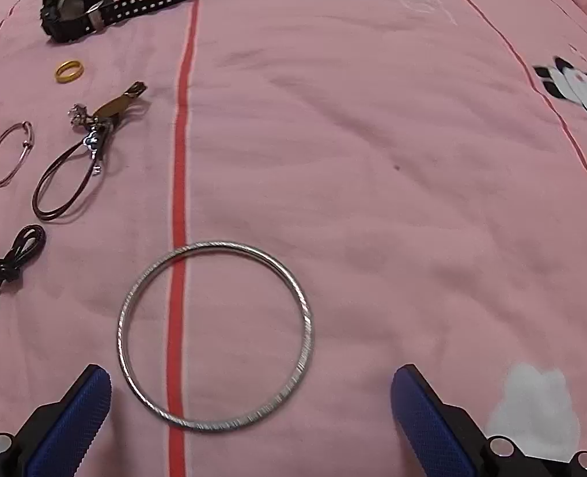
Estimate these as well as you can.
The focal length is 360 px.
the bed at <394, 128> or the black watch at <82, 7> nearer to camera The bed
Is the spot at <78, 397> further away from the camera than the spot at <256, 38>? True or false? False
What's the straight distance from the bed at <394, 128> over to the black watch at <82, 7>? 28.4 centimetres
